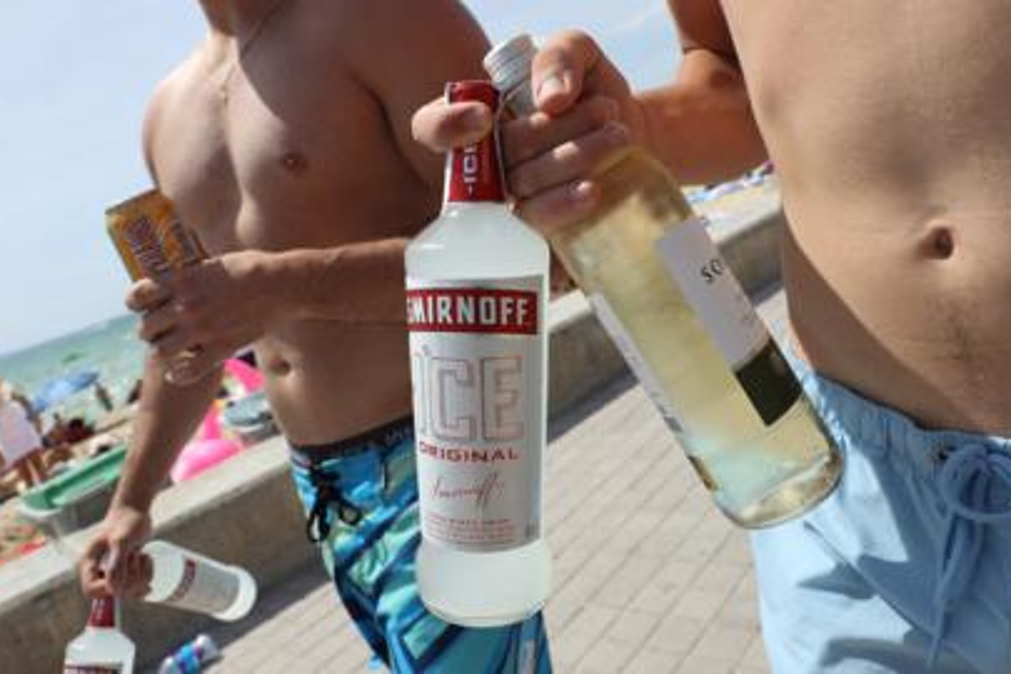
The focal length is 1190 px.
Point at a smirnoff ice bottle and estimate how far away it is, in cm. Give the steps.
Position in the image: (478, 393)
Edges: (473, 83), (483, 622)
Size in pixels = sqrt((483 - 473)**2 + (622 - 83)**2) = 539 px
True size ~ 29.0 cm
Distance from the camera = focal length * true size / size in pixels = 1190 * 29.0 / 539 = 64.0 cm
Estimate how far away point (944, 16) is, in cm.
59.7
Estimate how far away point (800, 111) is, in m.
0.670
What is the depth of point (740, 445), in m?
0.634
